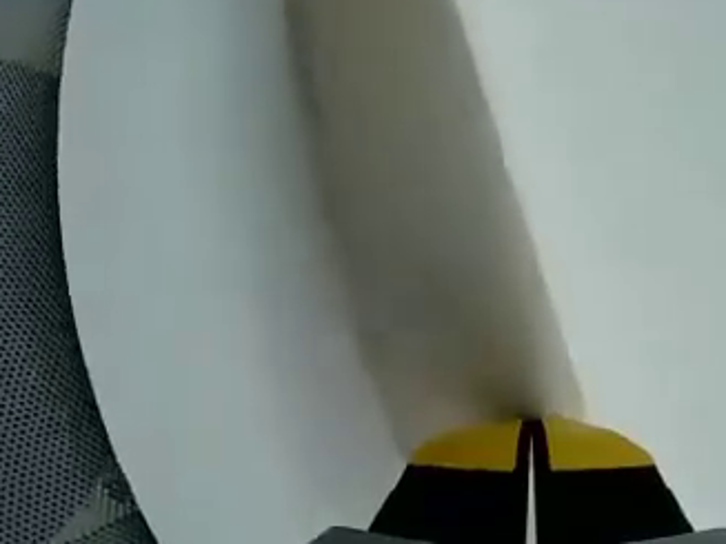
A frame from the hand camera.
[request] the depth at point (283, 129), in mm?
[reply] 166 mm.
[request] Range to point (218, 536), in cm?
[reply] 17.0 cm.
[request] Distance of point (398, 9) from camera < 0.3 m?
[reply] Yes.
